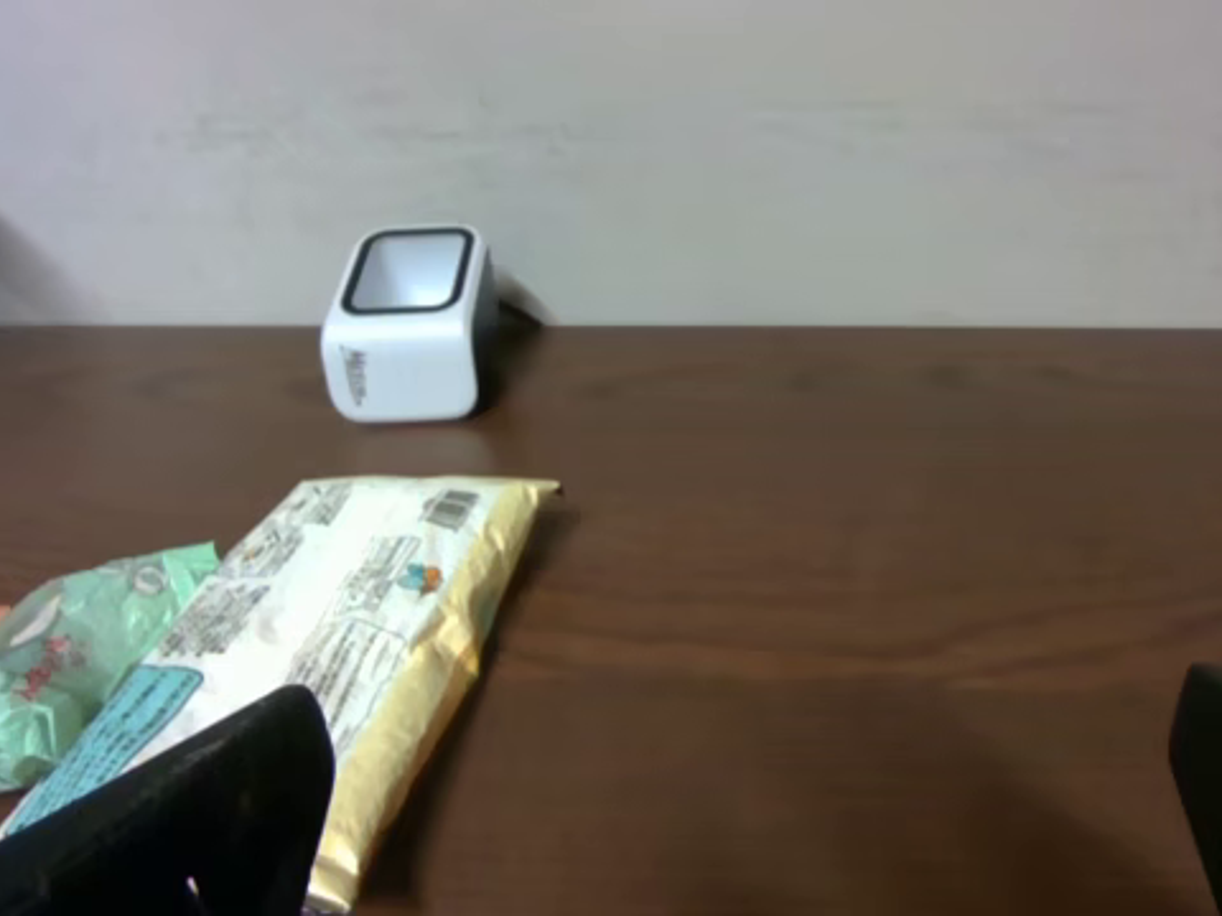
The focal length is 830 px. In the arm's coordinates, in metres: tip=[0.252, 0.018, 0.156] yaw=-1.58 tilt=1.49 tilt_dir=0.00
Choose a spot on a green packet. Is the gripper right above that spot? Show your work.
Green packet: pixel (21, 690)
Spot straight below the gripper: below the image
Gap right in the image ~ -0.243 m
Gap up in the image ~ 0.132 m
Image right, in the arm's axes = (cos(yaw), sin(yaw)) = (cos(-1.58), sin(-1.58)) = (-0.009, -1.000)
Image up, in the arm's axes = (-sin(yaw), cos(yaw)) = (1.000, -0.009)
Move = gap right * image right + gap up * image up = -0.243 * (-0.009, -1.000) + 0.132 * (1.000, -0.009) = (0.134, 0.242) m
Target = tip + move = (0.252, 0.018) + (0.134, 0.242) = (0.386, 0.260) m
Distance to move = sqrt(0.134**2 + 0.242**2) = 0.277 m
Lined up (within 0.02 m)? 0.277 >= 0.02, so no
